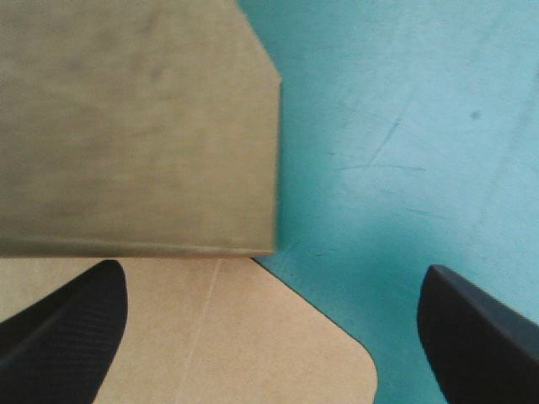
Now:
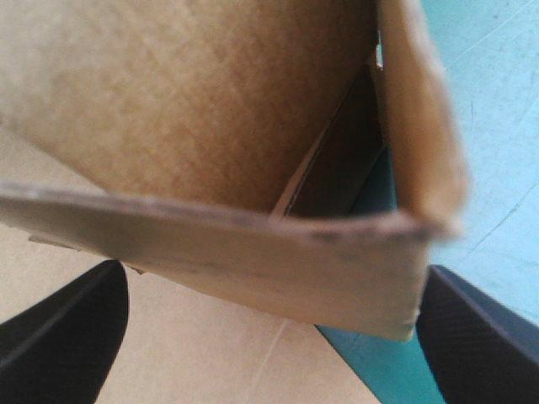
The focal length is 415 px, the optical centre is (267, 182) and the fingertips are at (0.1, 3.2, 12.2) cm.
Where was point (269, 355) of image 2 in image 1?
[213, 287]
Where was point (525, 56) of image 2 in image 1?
out of view
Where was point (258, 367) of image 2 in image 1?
[205, 297]
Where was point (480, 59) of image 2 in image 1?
out of view
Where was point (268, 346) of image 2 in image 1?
[210, 280]
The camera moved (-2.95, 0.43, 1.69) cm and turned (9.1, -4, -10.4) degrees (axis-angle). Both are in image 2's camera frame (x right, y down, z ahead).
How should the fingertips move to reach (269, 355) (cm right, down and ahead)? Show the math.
Match in image 1: (213, 287)
Lens distortion: small
Corrected for the turn = (213, 287) rotated by (-9.1, 4, 10.4) degrees = (215, 349)
Shift in x = 215 - 269 = -54 px
Pixels from centre = 215 - 267 = -52 px
Depth = (focal length * move right - pixels from centre * move ahead) / shift = (415 * (-2.95) - (-52) * 1.69) / (-54) = (-1224.25 - (-87.88)) / (-54) = -1136.37 / (-54) = 21.0 cm
Right of the camera = (x - centre x) * depth / focal length = (269 - 267) * 21.0 / 415 = 0.1 cm
Down from the camera = (y - centre y) * depth / focal length = (355 - 182) * 21.0 / 415 = 8.8 cm
From the fingertips = (right, down, depth) - fingertips = (0.1, 8.8, 21.0) - (0.1, 3.2, 12.2) = (0.0, 5.6, 8.8) cm
Between the fingers? no
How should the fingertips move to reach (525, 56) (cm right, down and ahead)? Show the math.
Match in image 1: out of view, so can't triangulate
Estimated depth ≈ 21.8 cm
Right of the camera ≈ 13.4 cm
Down from the camera ≈ -6.5 cm
From the fingertips = (right, down, depth) - fingertips = (13.4, -6.5, 21.8) - (0.1, 3.2, 12.2) = (13.3, -9.7, 9.6) cm
Between the fingers? no
